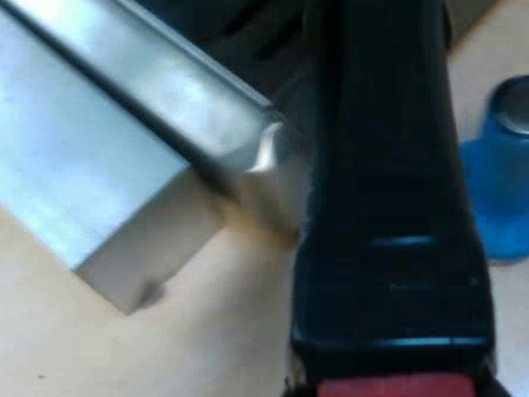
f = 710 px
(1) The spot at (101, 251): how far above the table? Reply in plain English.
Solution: Its height is 47 mm.
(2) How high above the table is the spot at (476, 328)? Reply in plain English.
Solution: It's 168 mm up.
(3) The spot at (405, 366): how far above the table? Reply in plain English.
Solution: Its height is 168 mm.
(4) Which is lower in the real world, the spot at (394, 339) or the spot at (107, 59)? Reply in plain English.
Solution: It's the spot at (107, 59).
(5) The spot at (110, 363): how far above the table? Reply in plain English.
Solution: It's 0 mm up.
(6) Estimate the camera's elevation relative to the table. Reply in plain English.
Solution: It's 256 mm up.
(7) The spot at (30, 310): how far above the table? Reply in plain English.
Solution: Its height is 0 mm.
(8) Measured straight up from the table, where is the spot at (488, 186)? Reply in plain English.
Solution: It's 34 mm up.
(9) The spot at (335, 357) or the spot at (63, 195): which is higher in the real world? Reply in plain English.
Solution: The spot at (335, 357) is higher.
